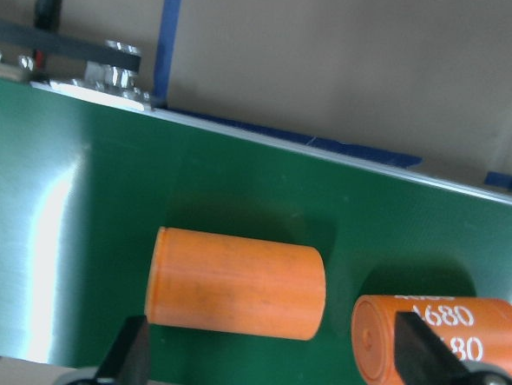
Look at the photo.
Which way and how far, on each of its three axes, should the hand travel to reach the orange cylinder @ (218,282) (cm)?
left: 2.2; up: 0.0; forward: 4.1
